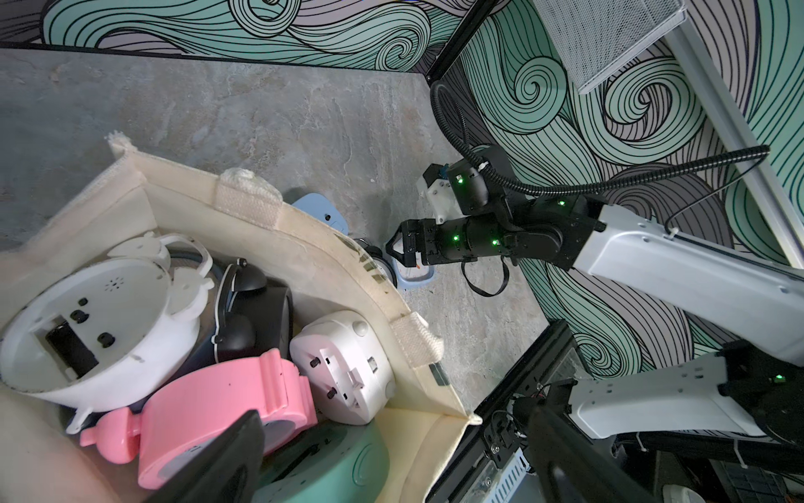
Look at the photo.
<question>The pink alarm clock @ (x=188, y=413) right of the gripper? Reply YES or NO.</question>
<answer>NO.</answer>
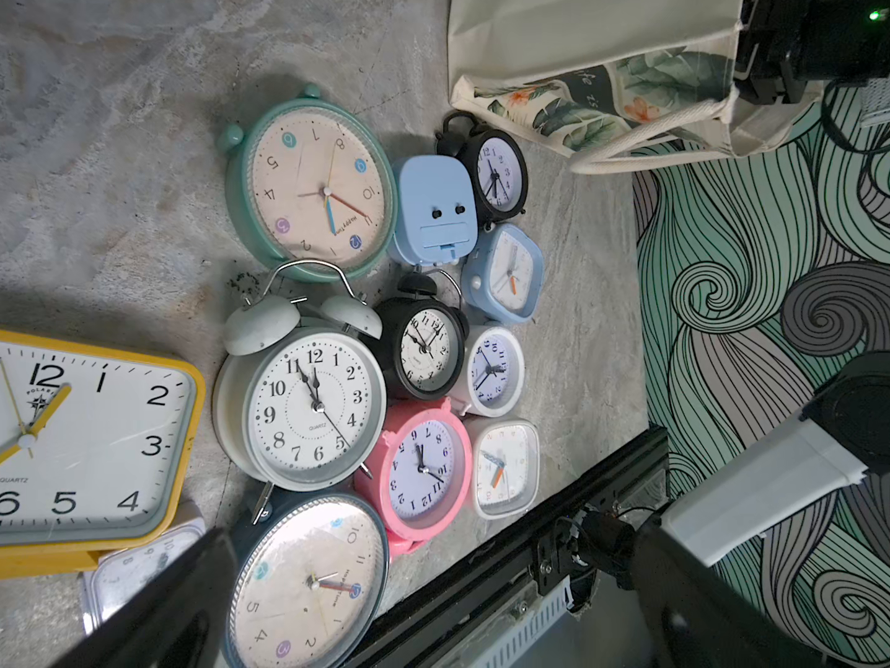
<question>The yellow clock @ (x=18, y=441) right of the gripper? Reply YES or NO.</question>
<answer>NO.</answer>
